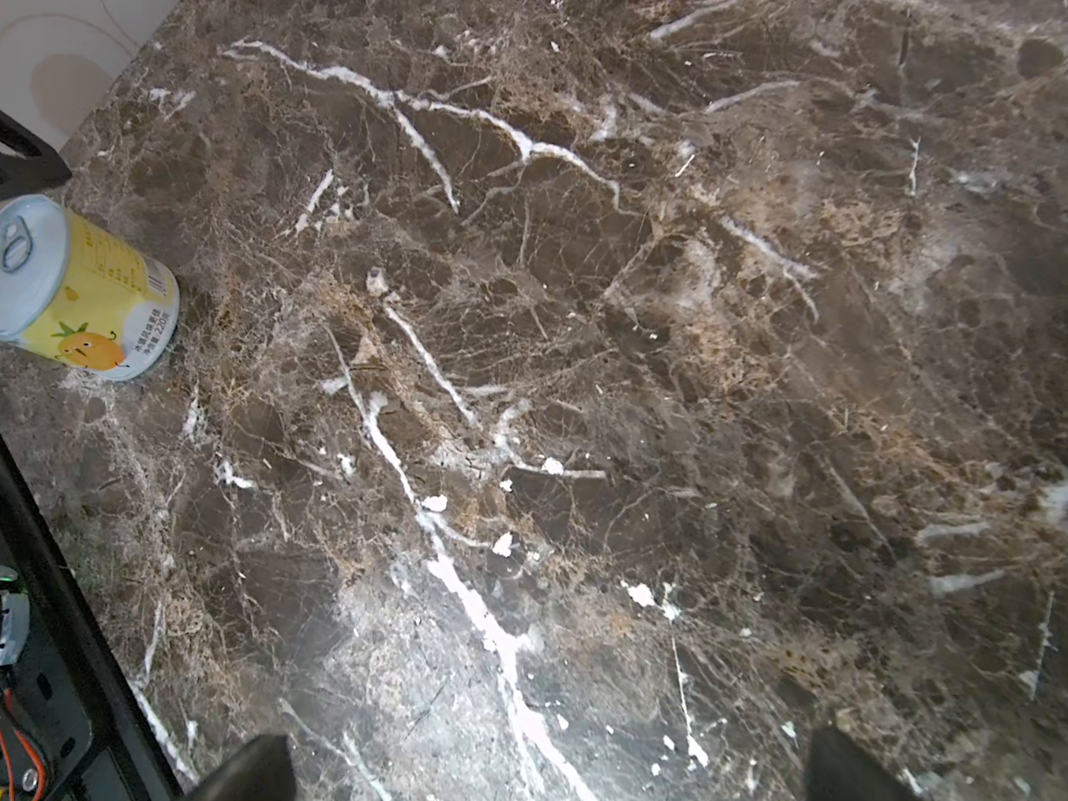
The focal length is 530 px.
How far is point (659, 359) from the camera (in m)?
0.23
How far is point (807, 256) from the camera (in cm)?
22.5
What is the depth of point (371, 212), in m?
0.29
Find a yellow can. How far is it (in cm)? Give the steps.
Pixel: (60, 290)
Edges: (40, 354), (103, 230)
Apparent size = √((103 - 40)² + (354 - 230)²) = 139 px
Real size ≈ 6.9 cm
Depth = focal length · real size / apparent size = 530 · 6.9 / 139 = 26.3 cm
